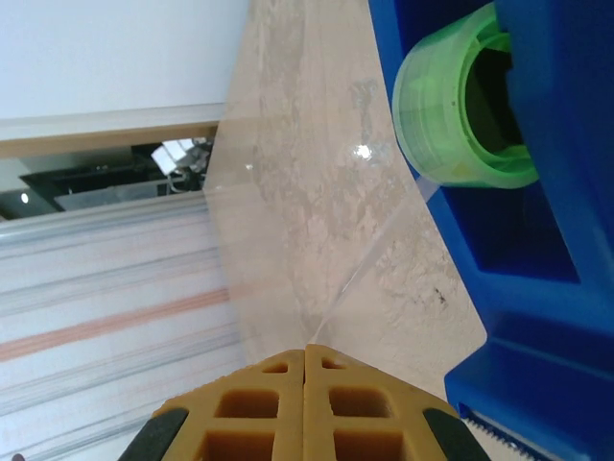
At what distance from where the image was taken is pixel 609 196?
0.074 meters

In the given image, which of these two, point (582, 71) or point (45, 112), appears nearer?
point (582, 71)

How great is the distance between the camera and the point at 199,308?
90.5 cm

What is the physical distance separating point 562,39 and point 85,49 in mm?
532

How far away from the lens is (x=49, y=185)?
3484 mm

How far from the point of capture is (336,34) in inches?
10.09

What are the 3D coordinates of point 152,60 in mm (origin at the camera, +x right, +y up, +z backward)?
(-206, 227, -506)

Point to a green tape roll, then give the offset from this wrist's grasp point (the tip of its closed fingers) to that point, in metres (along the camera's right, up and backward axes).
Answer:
(451, 115), offset (0.031, 0.058, 0.013)

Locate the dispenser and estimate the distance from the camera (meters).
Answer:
[537, 269], 0.099 meters

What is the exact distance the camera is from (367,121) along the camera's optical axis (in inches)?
9.59

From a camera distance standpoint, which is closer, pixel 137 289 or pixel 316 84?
pixel 316 84

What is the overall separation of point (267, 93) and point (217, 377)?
712 mm

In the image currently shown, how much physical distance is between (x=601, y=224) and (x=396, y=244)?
16.6cm

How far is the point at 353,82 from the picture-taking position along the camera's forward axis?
0.250 m

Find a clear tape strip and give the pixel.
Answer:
(370, 254)

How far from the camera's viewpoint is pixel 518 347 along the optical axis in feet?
0.379

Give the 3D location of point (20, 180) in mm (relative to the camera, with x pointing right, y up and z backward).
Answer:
(-2649, 448, -3490)

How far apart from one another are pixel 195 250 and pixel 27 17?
604 millimetres

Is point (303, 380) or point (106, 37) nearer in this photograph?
point (303, 380)

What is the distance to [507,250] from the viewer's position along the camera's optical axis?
4.42 inches
